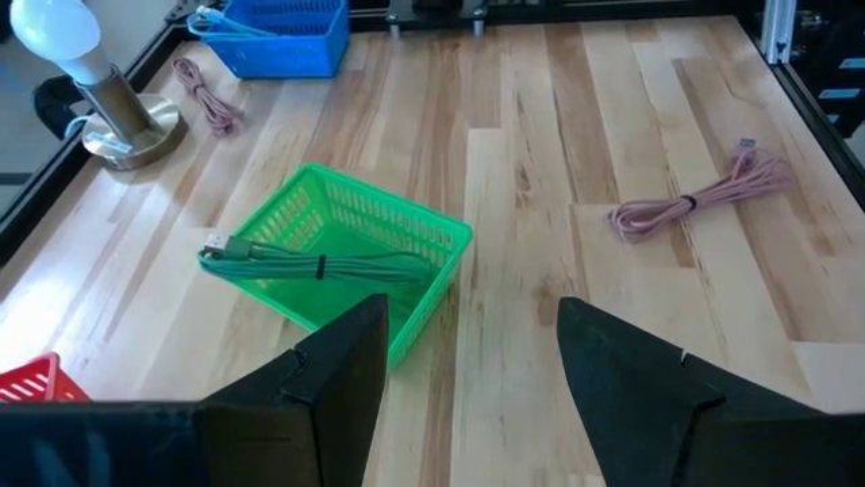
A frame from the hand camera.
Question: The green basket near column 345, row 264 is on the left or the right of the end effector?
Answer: left

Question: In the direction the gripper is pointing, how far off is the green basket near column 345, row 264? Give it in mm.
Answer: roughly 188 mm

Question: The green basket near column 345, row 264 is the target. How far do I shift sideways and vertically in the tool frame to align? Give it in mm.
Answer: left 74 mm and down 60 mm

